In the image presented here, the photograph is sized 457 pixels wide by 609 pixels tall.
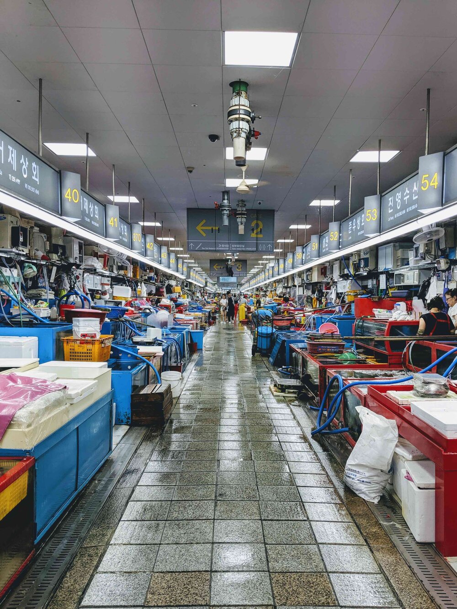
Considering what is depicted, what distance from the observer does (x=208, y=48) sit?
3428 millimetres

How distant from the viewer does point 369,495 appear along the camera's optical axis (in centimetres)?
277

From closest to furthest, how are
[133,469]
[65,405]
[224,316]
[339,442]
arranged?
[65,405] < [133,469] < [339,442] < [224,316]

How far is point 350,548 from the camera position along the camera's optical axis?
228 cm

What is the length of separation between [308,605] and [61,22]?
15.5ft

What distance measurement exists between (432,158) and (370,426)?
3187 mm

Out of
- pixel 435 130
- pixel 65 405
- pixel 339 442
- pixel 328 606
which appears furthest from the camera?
pixel 435 130

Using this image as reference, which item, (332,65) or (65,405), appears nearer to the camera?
(65,405)

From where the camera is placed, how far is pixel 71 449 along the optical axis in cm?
255

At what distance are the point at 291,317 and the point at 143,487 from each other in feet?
25.2

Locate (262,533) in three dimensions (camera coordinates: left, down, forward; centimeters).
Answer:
(-24, 159, 243)

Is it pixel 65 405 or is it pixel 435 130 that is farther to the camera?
pixel 435 130

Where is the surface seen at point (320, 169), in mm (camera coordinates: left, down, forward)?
(-1771, -2593, 6723)

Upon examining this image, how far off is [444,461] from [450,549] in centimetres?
55

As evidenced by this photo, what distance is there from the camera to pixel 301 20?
121 inches

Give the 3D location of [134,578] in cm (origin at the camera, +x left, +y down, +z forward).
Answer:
(55, 158, 202)

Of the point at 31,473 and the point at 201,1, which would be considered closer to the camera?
the point at 31,473

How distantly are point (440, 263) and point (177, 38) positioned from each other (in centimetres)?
592

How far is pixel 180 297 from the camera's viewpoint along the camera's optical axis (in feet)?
55.7

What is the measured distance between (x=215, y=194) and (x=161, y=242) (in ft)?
24.4

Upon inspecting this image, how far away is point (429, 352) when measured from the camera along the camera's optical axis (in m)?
4.61

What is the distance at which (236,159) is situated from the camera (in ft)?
13.1

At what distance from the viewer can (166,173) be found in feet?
23.2
